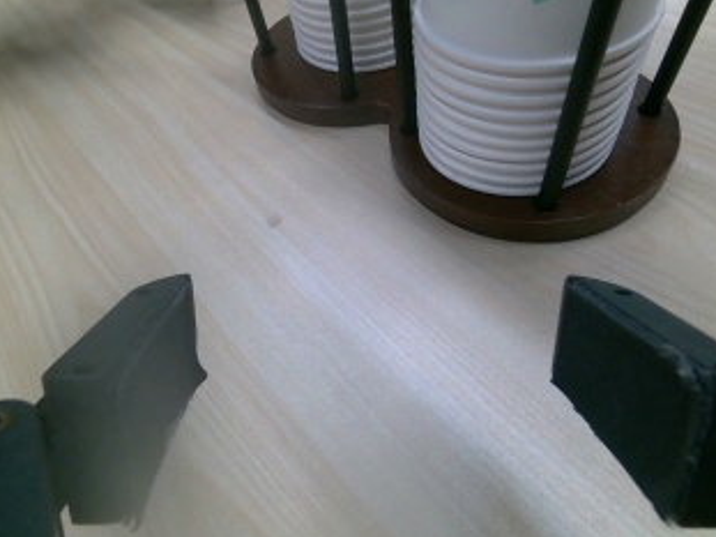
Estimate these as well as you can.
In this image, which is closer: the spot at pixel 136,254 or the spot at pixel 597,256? The spot at pixel 597,256
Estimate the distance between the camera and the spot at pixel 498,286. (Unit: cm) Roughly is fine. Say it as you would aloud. Seventeen centimetres
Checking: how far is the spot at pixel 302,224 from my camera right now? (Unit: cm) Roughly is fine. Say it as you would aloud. Twenty centimetres
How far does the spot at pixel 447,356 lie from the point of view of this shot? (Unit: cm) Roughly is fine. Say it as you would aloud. Sixteen centimetres
